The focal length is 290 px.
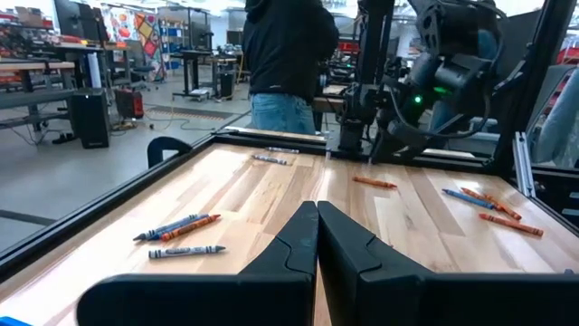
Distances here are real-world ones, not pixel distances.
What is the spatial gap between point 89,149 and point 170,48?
2389mm

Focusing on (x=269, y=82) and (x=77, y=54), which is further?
(x=77, y=54)

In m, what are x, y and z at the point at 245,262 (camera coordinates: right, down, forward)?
(-0.057, 0.120, 0.365)

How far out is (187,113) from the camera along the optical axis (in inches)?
200.51

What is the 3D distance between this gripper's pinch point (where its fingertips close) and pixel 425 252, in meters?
0.360

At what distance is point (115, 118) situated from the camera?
4370mm

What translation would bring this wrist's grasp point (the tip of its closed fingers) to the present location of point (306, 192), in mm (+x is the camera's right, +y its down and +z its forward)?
(18, 32, 450)

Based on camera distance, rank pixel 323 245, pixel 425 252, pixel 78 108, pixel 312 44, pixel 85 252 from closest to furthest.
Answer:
pixel 323 245 → pixel 85 252 → pixel 425 252 → pixel 312 44 → pixel 78 108

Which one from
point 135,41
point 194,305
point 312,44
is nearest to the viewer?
point 194,305

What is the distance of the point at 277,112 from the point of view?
1.050 metres

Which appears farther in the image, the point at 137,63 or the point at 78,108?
the point at 137,63

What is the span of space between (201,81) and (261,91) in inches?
202.36

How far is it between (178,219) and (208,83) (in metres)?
5.702

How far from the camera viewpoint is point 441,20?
1.375ft

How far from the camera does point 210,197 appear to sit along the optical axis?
0.514 metres

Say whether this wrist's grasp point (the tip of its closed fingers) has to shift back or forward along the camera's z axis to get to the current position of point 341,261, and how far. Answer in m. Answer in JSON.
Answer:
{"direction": "back", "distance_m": 0.037}

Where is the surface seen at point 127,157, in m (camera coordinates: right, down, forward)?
(-1.768, -0.091, 3.131)

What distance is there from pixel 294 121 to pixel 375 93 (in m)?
0.564

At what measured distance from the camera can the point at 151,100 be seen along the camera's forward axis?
525.5 cm

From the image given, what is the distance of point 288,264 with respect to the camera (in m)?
0.061

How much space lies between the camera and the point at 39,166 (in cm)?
276.2

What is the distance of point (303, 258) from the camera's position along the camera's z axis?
6.4 cm

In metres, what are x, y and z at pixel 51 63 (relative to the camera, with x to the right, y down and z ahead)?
(-2.604, -1.101, 3.138)

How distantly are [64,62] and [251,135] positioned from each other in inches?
146.46

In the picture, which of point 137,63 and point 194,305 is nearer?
point 194,305

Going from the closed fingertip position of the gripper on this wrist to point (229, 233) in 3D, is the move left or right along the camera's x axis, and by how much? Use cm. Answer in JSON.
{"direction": "left", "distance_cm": 9.9}

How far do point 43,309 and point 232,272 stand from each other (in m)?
0.182
